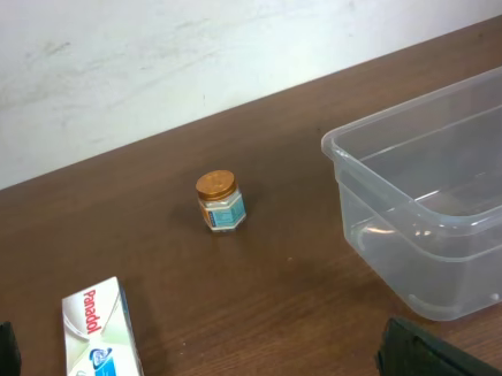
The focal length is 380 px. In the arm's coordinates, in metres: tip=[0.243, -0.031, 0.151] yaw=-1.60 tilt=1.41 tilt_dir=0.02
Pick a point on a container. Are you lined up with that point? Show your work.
Container: at (453, 161)
Where the gripper would land if lowered straight down: below the image
Error right in the image ~ 0.195 m
Error up in the image ~ 0.235 m
Image right, in the arm's axes = (cos(yaw), sin(yaw)) = (cos(-1.60), sin(-1.60)) = (-0.029, -1.000)
Image up, in the arm's axes = (-sin(yaw), cos(yaw)) = (1.000, -0.029)
Move = error right * image right + error up * image up = 0.195 * (-0.029, -1.000) + 0.235 * (1.000, -0.029) = (0.229, -0.202) m
Goal = tip + move = (0.243, -0.031) + (0.229, -0.202) = (0.472, -0.233) m
Length of the move = sqrt(0.229**2 + (-0.202)**2) = 0.305 m
Lined up (within 0.02 m)? 0.305 >= 0.02, so no
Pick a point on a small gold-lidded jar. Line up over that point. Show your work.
Small gold-lidded jar: at (220, 196)
Where the gripper would land if lowered straight down: below the image
Error right in the image ~ -0.013 m
Error up in the image ~ 0.242 m
Image right, in the arm's axes = (cos(yaw), sin(yaw)) = (cos(-1.60), sin(-1.60)) = (-0.029, -1.000)
Image up, in the arm's axes = (-sin(yaw), cos(yaw)) = (1.000, -0.029)
Move = error right * image right + error up * image up = -0.013 * (-0.029, -1.000) + 0.242 * (1.000, -0.029) = (0.242, 0.006) m
Goal = tip + move = (0.243, -0.031) + (0.242, 0.006) = (0.485, -0.025) m
Length of the move = sqrt(0.242**2 + 0.006**2) = 0.242 m
Lined up to begin with (within 0.02 m)? 0.242 >= 0.02, so no
